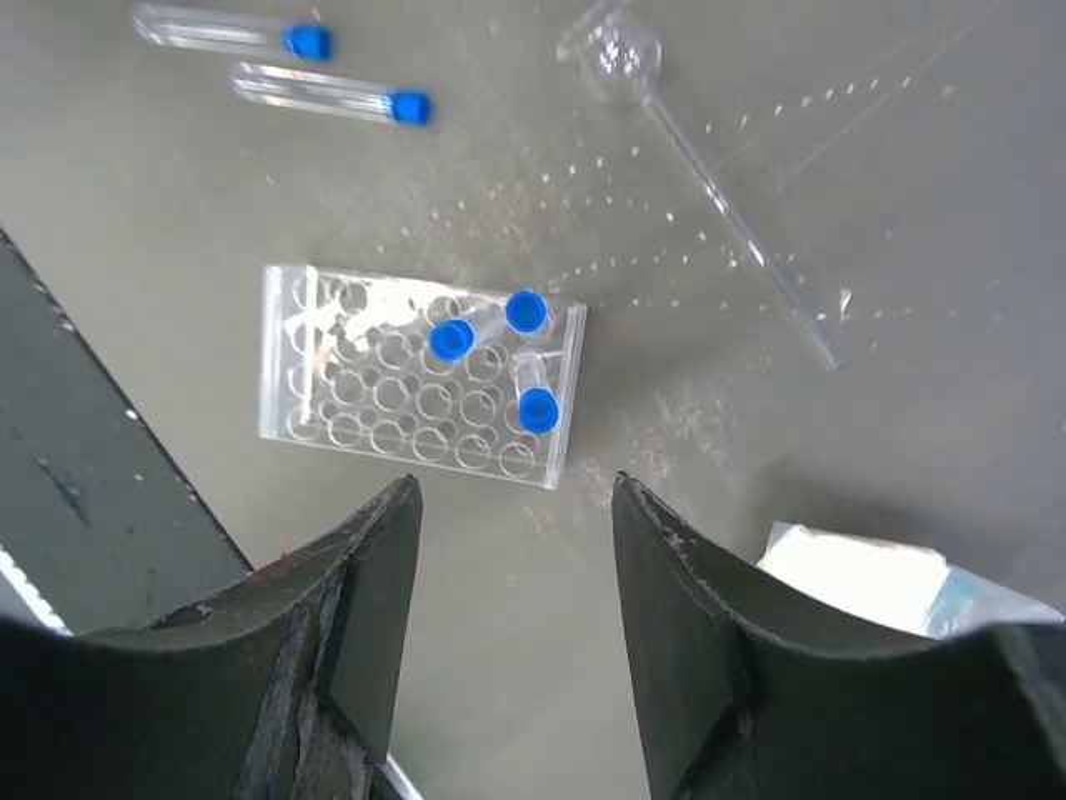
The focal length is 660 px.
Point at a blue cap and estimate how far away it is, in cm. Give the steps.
Location: (308, 42)
Edges: (283, 43), (330, 43)
Span in pixels = 330 - 283 = 47 px
Actual span: about 1.9 cm
Distance from the camera = focal length * actual span / span in pixels = 660 * 1.9 / 47 = 26.7 cm
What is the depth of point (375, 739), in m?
0.10
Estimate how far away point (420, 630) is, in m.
0.33
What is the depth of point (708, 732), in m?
0.07
